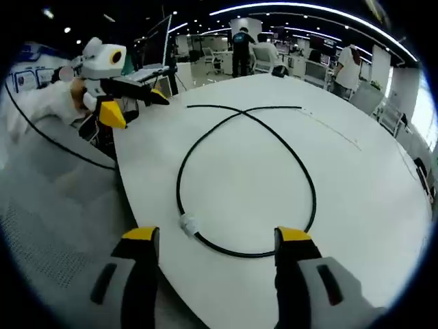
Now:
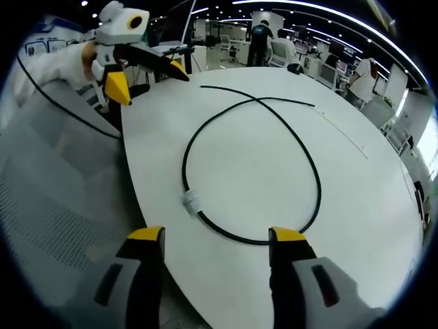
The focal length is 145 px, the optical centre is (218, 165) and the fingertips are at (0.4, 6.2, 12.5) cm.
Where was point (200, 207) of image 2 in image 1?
[196, 229]
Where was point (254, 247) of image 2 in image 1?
[254, 260]
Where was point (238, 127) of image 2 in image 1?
[227, 144]
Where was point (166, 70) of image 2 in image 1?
[149, 98]
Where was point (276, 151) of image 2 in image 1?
[266, 162]
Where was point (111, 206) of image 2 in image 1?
[112, 232]
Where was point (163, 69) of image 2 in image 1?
[146, 97]
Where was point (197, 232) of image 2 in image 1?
[195, 251]
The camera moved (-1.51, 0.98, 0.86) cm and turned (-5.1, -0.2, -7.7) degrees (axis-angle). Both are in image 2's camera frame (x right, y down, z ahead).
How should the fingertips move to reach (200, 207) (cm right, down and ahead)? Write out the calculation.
Match in image 1: (196, 229)
Lens distortion: small
Without the rotation = (196, 229) rotated by (5.1, 0.2, 7.7) degrees = (190, 211)
Parallax in x = 190 - 200 = -10 px
Pixels from centre = 190 - 218 = -28 px
Depth = (focal length · move right - pixels from centre · move ahead) / parallax = (145 · (-1.51) - (-28) · 0.86) / (-10) = (-218.95 - (-24.08)) / (-10) = -194.87 / (-10) = 19.5 cm
Right of the camera ≈ -2.6 cm
Down from the camera ≈ 5.9 cm
From the fingertips = (right, down, depth) - fingertips = (-2.6, 5.9, 19.5) - (0.4, 6.2, 12.5) = (-3.0, -0.3, 7.0) cm
If I closed now, would that point be between the fingertips? no
